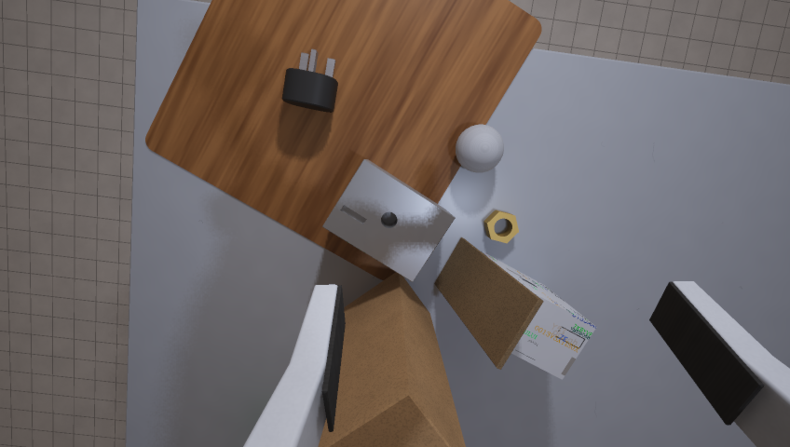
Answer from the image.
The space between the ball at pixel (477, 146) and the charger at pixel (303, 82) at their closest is 0.11 m.
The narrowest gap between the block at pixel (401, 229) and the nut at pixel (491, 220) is 0.04 m.
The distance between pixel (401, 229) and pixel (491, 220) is 0.09 m.
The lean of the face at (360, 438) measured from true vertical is 90°.
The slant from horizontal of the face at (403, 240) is 0°.
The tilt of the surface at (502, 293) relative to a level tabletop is 78°.
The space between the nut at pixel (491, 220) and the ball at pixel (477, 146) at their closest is 0.04 m.
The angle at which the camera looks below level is 81°.
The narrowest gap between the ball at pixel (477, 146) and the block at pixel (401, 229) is 0.04 m.
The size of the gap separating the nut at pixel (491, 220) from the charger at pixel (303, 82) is 0.16 m.
